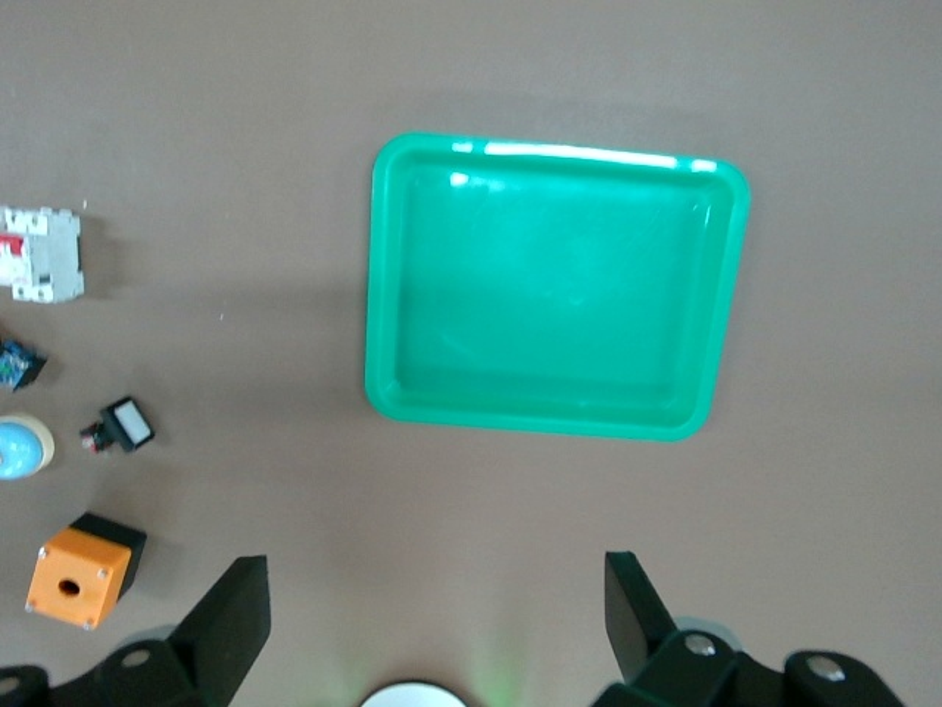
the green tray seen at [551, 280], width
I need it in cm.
approx. 33.4cm

